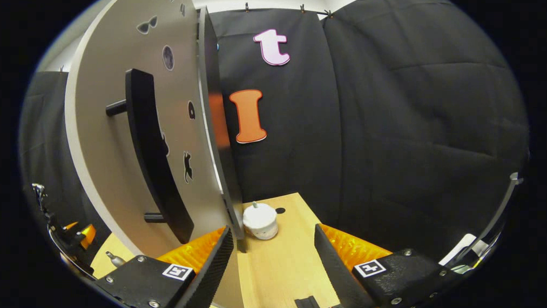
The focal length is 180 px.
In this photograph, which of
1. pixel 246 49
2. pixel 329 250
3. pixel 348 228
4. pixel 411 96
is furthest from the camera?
pixel 348 228

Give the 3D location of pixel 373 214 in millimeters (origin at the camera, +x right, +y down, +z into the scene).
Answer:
(251, 173, 358)

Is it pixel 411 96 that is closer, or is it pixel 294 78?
pixel 411 96

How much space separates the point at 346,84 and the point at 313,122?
0.469 feet

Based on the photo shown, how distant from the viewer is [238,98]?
348 millimetres

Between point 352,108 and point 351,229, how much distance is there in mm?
398

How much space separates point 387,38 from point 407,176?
0.318 metres

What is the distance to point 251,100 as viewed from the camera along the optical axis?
14.01 inches

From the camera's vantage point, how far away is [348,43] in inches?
12.25

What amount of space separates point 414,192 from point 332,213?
11.39 inches

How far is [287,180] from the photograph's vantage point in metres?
0.425

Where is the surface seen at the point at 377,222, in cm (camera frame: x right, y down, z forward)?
(26.1, 19.7, 34.5)

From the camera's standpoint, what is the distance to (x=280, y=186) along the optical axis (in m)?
0.426

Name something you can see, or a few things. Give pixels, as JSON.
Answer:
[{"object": "cabinet door", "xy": [140, 129]}]

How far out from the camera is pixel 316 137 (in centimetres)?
40.9

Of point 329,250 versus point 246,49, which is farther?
point 246,49

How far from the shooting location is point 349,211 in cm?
44.4

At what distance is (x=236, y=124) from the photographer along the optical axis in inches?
14.35
